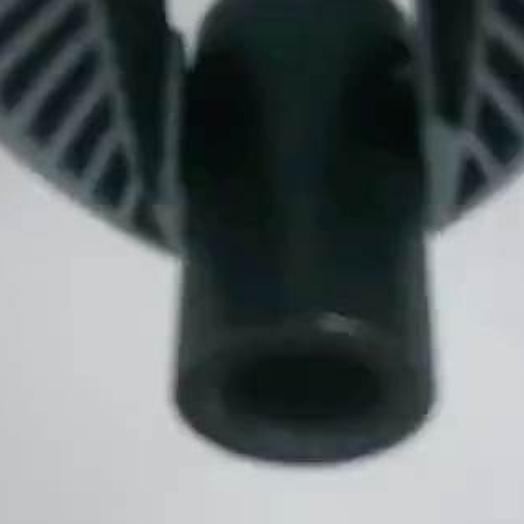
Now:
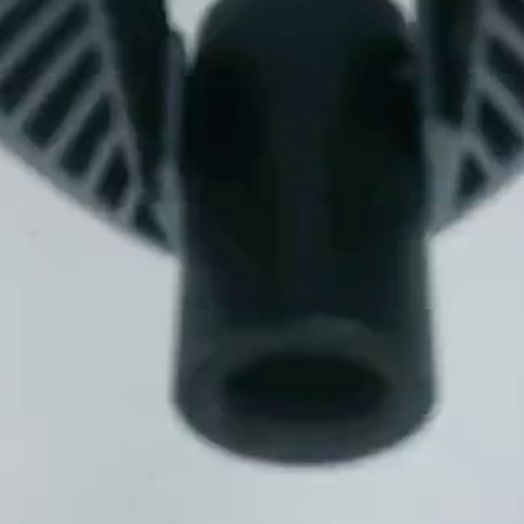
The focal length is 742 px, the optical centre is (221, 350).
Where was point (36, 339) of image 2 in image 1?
out of view
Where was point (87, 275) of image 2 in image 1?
[32, 507]
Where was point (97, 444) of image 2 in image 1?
out of view
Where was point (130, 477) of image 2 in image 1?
out of view
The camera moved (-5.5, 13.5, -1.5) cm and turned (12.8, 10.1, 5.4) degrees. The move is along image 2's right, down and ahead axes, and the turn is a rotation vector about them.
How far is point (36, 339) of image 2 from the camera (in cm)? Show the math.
In image 1: out of view, so can't triangulate
Depth by eye ≈ 22.3 cm
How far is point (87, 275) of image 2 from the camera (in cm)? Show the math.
In image 1: (32, 507)
Lens distortion: small
Without the rotation = (32, 507) rotated by (-12.8, -10.1, -5.4) degrees = (-112, 737)
Parallax in y = 737 - 275 = 462 px
Pixels from centre = 737 - 350 = 387 px
Depth = (focal length × move down - pixels from centre × move ahead) / parallax = (742 × 13.5 - 387 × (-1.5)) / 462 = (10017 - (-580.5)) / 462 = 10597.5 / 462 = 22.9 cm
